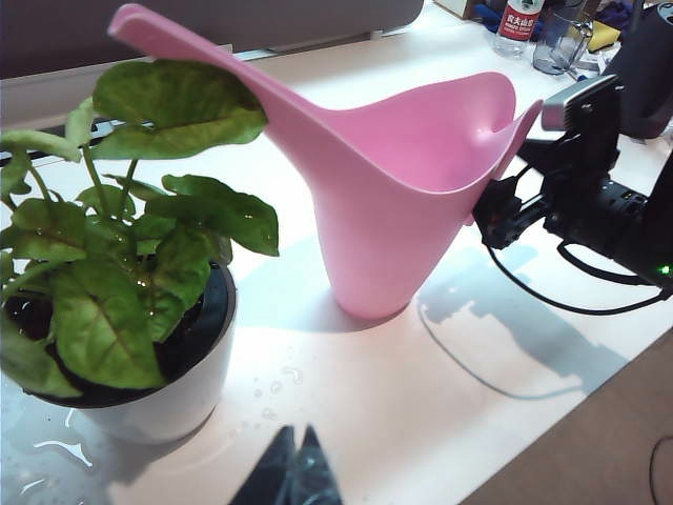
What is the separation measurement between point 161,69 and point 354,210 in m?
0.156

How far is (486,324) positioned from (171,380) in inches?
13.03

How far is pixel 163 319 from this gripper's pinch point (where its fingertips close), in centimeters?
15.4

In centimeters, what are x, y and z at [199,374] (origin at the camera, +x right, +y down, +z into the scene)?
(-9.1, 7.5, 29.7)

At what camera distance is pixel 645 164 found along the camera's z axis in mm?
755

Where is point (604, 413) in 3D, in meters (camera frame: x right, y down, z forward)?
(0.712, 0.441, 1.322)

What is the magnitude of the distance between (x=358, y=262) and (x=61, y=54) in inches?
20.82

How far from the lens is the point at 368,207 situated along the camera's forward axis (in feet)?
1.069

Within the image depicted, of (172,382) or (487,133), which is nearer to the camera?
(172,382)

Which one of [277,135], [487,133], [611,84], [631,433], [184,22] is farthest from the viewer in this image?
[631,433]

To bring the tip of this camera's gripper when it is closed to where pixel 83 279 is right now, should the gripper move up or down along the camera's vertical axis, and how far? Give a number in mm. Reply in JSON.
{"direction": "up", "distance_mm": 27}

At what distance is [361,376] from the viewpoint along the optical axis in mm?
437

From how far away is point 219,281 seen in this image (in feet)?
1.069

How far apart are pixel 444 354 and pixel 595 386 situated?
147mm

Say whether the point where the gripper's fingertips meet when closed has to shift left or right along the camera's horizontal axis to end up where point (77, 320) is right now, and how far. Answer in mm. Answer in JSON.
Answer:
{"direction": "left", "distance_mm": 106}

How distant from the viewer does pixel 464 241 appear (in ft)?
1.906

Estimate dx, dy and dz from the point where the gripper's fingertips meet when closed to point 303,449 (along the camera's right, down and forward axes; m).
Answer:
(-0.025, 0.120, 0.291)

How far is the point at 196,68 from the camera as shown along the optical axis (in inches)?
8.71

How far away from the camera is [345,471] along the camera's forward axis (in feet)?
1.242

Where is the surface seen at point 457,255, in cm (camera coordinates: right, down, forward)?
(13.2, 0.2, 56.2)

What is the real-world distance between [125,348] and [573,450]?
1.321 m

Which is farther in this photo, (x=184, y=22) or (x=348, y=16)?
(x=348, y=16)

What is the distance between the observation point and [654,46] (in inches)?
27.88

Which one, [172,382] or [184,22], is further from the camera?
[184,22]

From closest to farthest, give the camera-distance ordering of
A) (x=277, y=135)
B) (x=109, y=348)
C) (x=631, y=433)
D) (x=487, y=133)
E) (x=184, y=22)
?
(x=109, y=348) < (x=277, y=135) < (x=487, y=133) < (x=184, y=22) < (x=631, y=433)

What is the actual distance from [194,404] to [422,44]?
0.868 meters

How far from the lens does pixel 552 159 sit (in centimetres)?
40.3
